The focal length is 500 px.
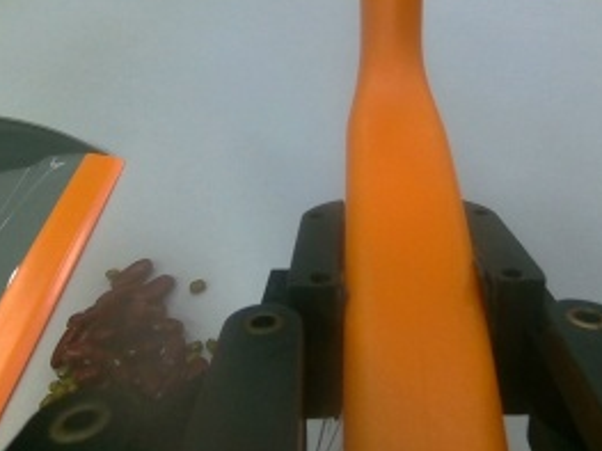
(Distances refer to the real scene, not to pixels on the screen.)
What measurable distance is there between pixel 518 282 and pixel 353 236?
0.031 m

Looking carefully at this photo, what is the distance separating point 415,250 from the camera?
0.286ft

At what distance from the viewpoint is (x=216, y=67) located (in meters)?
0.284

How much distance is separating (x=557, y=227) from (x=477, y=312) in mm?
116

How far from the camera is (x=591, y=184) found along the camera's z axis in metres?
0.183

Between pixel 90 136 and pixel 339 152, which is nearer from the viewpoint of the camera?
pixel 339 152

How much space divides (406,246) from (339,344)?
0.022 m

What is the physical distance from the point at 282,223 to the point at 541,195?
0.333 feet

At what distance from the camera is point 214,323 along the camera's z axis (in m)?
0.175

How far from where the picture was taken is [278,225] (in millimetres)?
199

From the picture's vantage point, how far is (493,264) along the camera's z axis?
0.080 metres

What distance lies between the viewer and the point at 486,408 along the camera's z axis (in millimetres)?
66

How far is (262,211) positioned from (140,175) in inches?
2.62

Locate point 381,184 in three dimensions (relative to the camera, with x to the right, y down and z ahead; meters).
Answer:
(0.017, -0.009, 0.103)

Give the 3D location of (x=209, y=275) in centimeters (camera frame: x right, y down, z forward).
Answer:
(-3.3, 1.9, 18.9)

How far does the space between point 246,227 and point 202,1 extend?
0.712 feet

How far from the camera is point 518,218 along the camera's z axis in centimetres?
17.9

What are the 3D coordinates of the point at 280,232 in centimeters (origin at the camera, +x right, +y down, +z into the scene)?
(-0.7, 0.3, 19.6)

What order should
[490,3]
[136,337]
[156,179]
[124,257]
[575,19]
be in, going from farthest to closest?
[490,3] → [575,19] → [156,179] → [124,257] → [136,337]

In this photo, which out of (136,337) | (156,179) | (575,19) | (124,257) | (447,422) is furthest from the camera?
(575,19)

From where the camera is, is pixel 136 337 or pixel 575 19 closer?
pixel 136 337

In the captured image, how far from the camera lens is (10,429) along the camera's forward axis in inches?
6.27

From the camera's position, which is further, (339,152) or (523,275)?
(339,152)
